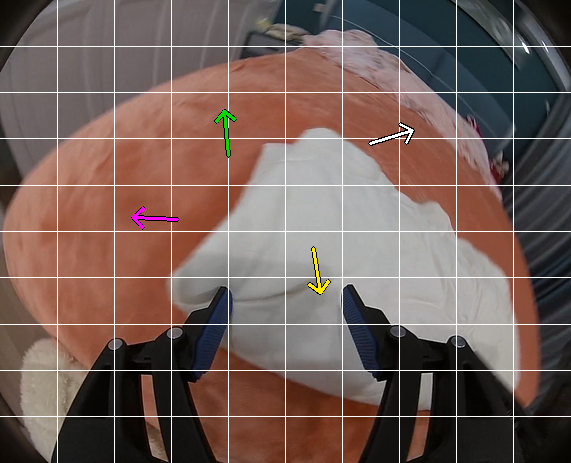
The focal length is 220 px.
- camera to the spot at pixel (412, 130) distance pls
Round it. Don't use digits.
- seventy centimetres
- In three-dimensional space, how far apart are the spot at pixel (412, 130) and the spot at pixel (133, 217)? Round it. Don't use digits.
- ninety-three centimetres
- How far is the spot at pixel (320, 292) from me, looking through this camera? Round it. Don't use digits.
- fourteen centimetres
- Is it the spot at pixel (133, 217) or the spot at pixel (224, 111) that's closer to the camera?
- the spot at pixel (133, 217)
